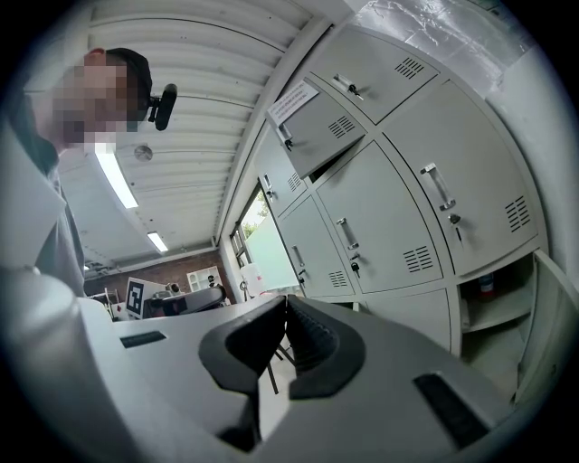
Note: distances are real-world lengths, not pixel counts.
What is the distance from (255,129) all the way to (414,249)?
1.865 metres

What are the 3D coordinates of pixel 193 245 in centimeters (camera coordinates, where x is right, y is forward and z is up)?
(-320.7, 404.8, -56.1)

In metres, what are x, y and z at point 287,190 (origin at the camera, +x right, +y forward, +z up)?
(-0.005, 0.647, 0.188)

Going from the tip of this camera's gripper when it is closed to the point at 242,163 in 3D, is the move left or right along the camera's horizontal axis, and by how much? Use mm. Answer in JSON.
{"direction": "left", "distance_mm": 677}

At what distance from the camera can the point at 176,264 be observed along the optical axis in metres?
3.602

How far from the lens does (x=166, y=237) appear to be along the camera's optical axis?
2.993 metres

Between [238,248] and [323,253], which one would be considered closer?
[323,253]

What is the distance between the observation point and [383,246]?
358 millimetres

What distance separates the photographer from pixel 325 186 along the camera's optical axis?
1.578ft

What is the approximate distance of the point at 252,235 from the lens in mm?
2993

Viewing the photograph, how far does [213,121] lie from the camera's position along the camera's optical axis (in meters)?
1.282

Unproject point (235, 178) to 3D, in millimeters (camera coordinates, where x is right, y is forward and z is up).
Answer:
(-887, 2143, 850)

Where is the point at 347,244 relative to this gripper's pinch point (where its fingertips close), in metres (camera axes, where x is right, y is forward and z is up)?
(0.214, 0.344, -0.002)

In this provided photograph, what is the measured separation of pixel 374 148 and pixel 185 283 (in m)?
5.111

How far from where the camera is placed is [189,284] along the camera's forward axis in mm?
3569

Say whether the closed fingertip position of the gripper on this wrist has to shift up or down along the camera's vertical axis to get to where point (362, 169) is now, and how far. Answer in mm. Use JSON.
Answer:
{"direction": "up", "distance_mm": 233}

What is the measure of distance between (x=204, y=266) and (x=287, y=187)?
4569 millimetres

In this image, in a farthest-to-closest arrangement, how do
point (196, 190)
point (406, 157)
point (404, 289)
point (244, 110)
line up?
point (196, 190) > point (244, 110) > point (404, 289) > point (406, 157)

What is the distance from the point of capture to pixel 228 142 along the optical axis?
1663mm

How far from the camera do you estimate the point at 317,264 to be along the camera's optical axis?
1.898 ft

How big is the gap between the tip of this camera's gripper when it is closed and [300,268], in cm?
58.3

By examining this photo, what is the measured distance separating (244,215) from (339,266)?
9.843 feet

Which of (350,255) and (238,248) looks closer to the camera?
(350,255)

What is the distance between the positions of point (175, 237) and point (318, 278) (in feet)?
13.992

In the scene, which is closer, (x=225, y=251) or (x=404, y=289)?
(x=404, y=289)

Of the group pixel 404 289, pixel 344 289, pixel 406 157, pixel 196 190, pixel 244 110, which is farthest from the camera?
pixel 196 190

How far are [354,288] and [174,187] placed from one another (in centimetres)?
275.6
